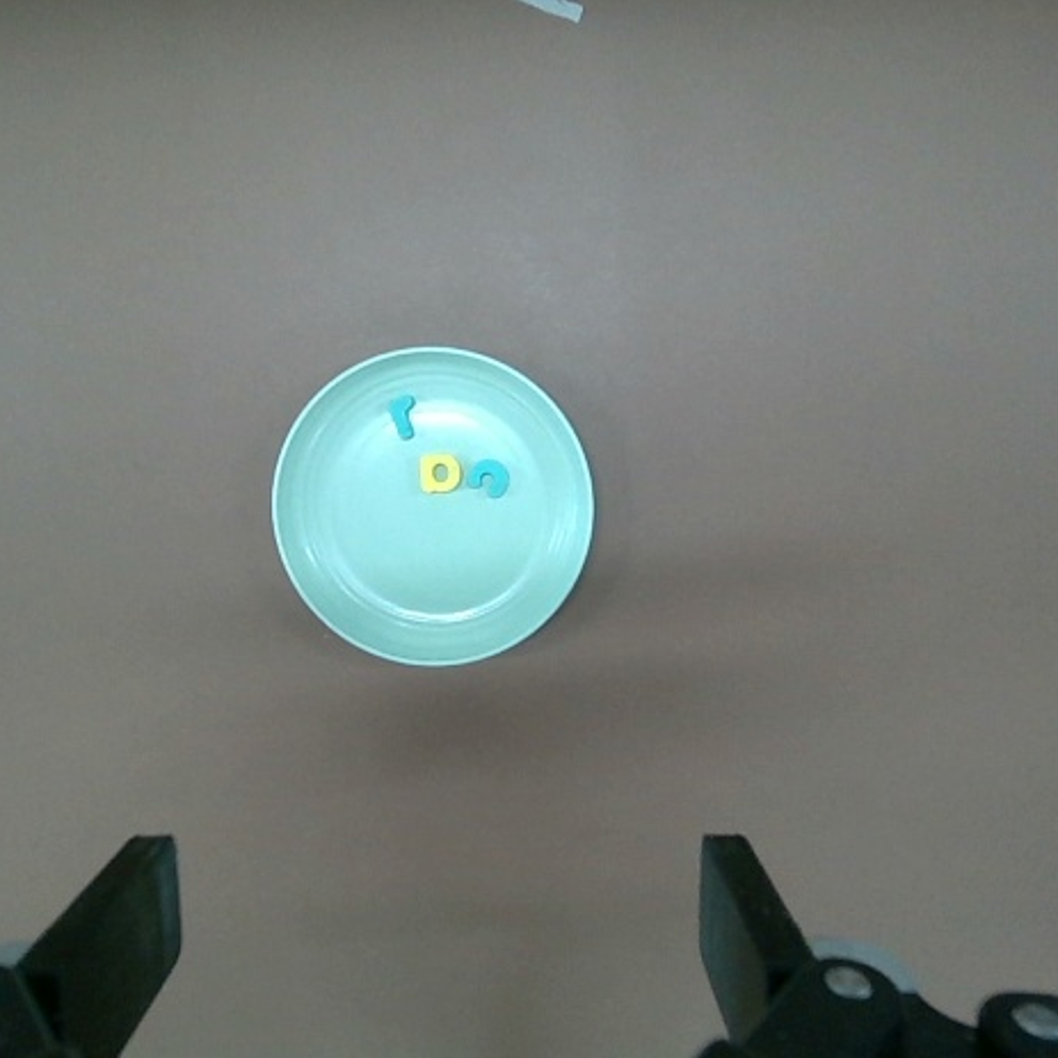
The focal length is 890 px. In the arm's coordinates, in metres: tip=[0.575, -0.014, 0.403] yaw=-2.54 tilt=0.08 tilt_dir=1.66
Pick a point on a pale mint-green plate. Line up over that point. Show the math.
Pale mint-green plate: at (433, 579)
Going straight down, the gripper lands at: (507, 517)
Gap right in the image ≈ -0.049 m
Gap up in the image ≈ -0.039 m
Image right, in the arm's axes = (cos(yaw), sin(yaw)) = (cos(-2.54), sin(-2.54)) = (-0.824, -0.566)
Image up, in the arm's axes = (-sin(yaw), cos(yaw)) = (0.566, -0.824)
Move = gap right × image right + gap up × image up = -0.049 × (-0.824, -0.566) + (-0.039) × (0.566, -0.824) = (0.018, 0.060) m
Goal = tip + move = (0.575, -0.014) + (0.018, 0.060) = (0.593, 0.046) m
Distance to move = √(0.018² + 0.060²) = 0.063 m
Lined up before moving (within 0.02 m)? 0.063 ≥ 0.02, so no
